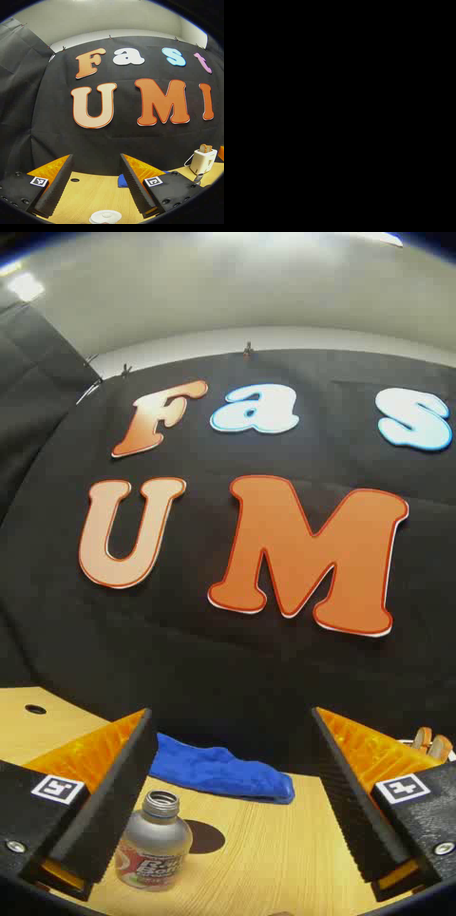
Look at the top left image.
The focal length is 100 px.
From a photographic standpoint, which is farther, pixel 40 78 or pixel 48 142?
pixel 40 78

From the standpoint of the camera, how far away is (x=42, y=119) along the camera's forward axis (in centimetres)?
61.0

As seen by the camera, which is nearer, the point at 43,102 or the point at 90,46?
the point at 43,102

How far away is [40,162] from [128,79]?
3.068ft

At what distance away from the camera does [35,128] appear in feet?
1.892

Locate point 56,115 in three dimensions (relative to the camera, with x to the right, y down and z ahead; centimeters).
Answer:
(-39.8, 2.6, 63.8)

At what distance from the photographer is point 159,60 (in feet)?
1.955

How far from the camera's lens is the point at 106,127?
1.971 feet

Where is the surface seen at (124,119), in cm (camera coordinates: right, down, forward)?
(7.2, 4.9, 58.9)

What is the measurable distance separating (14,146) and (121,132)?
70.9 cm

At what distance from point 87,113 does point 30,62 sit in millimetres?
729

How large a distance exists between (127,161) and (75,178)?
1.950 ft

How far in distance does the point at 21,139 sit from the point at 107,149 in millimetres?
602

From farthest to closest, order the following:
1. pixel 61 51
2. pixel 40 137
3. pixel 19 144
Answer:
pixel 61 51 → pixel 40 137 → pixel 19 144

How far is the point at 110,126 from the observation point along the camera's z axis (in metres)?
0.597

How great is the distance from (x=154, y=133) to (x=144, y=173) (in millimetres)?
519

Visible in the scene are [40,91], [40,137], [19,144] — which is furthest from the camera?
[40,91]

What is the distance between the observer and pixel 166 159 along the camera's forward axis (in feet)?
1.683

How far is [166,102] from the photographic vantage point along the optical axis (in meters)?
0.540

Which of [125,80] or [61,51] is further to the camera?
[61,51]

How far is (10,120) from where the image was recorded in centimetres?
37.9

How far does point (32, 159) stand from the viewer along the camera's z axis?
494 mm

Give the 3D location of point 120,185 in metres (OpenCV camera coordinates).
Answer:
(0.069, 0.441, 0.392)
